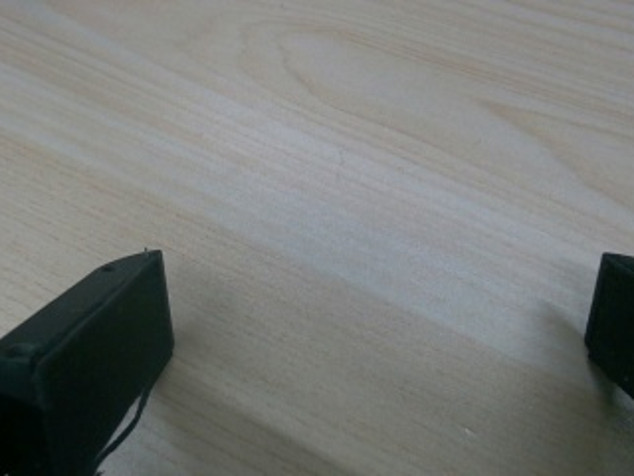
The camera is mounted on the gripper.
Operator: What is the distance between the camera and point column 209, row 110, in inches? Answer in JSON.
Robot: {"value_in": 5.1}
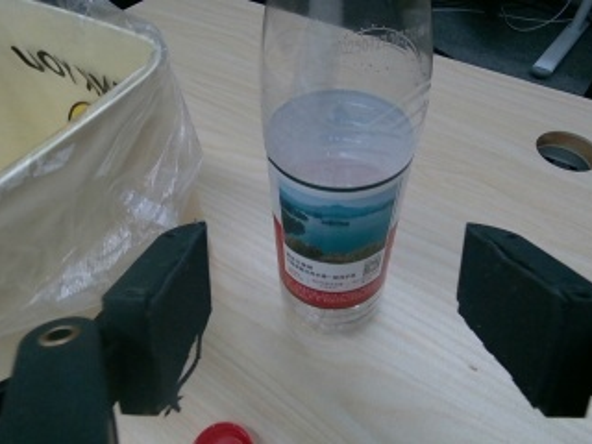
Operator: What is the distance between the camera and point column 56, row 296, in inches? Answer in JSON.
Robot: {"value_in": 6.3}
